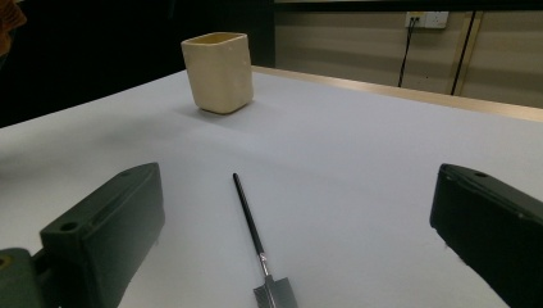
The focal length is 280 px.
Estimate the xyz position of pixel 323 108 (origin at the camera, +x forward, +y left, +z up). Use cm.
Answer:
(43.8, -8.2, 7.1)

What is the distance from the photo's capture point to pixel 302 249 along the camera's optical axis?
21.9cm

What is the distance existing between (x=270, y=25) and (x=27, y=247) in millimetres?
1470

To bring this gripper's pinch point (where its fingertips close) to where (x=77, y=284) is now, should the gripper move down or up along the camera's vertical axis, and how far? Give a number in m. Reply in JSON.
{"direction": "down", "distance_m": 0.020}

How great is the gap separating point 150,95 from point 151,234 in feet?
1.789

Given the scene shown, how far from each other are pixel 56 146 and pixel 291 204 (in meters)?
0.367

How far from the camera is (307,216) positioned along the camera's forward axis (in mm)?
248

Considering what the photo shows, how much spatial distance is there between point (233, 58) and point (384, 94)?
0.928 ft

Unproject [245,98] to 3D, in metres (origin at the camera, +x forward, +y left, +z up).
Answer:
(0.457, 0.042, 0.090)

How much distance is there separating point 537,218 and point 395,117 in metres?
0.364

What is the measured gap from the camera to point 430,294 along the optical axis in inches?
7.05

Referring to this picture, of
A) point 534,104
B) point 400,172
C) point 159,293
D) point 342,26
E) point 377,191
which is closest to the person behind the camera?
point 159,293

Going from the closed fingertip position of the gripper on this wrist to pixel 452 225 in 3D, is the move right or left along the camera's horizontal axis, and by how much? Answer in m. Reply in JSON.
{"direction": "right", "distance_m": 0.041}

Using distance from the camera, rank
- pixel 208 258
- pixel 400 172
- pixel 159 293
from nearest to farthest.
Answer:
pixel 159 293
pixel 208 258
pixel 400 172

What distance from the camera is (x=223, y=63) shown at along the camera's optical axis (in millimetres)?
401

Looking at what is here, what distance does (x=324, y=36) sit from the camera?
61.24 inches

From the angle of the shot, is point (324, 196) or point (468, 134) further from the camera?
point (468, 134)

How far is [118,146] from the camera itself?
0.388m

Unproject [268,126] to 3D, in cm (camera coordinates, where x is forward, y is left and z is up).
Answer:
(40.1, 0.4, 3.9)

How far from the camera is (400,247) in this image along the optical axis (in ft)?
0.694

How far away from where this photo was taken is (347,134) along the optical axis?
0.363 meters

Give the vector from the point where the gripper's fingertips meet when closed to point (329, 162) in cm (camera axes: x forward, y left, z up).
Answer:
(20.1, -5.7, -0.3)

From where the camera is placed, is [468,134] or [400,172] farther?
[468,134]

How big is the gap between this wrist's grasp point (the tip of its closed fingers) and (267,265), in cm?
12.3

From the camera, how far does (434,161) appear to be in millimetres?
298

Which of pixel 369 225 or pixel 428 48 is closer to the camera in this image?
pixel 369 225

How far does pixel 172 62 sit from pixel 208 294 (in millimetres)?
1017
